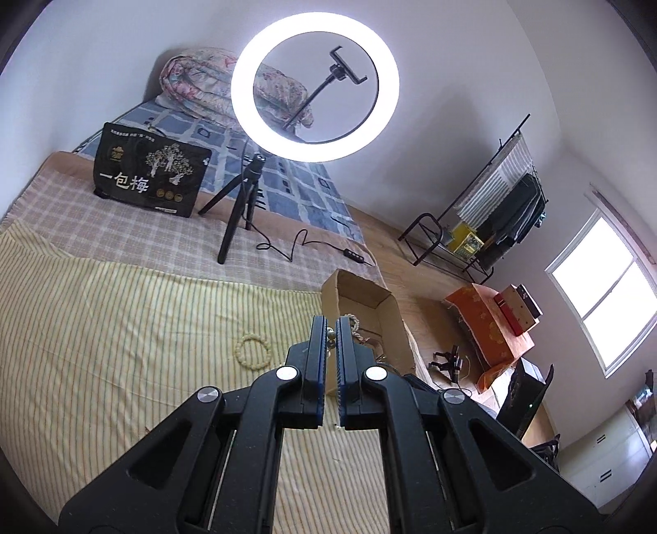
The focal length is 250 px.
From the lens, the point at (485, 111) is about 160.8 centimetres away.
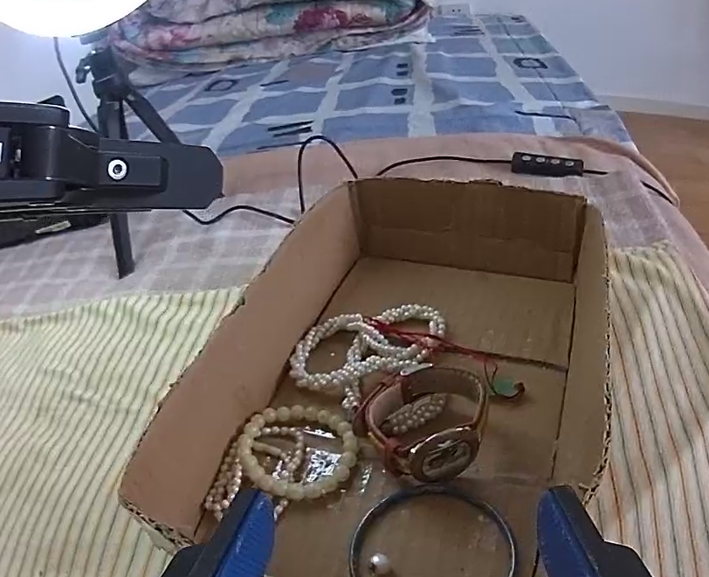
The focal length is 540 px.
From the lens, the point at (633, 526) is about 20.0 centimetres away.
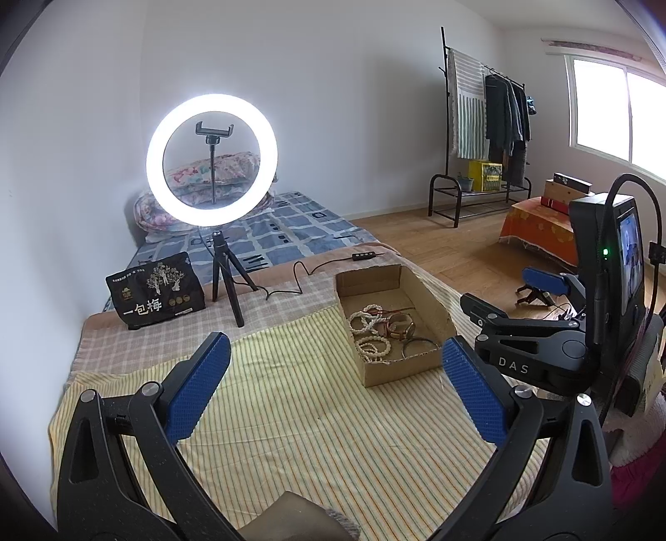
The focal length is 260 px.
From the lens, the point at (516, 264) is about 128.7 centimetres away.
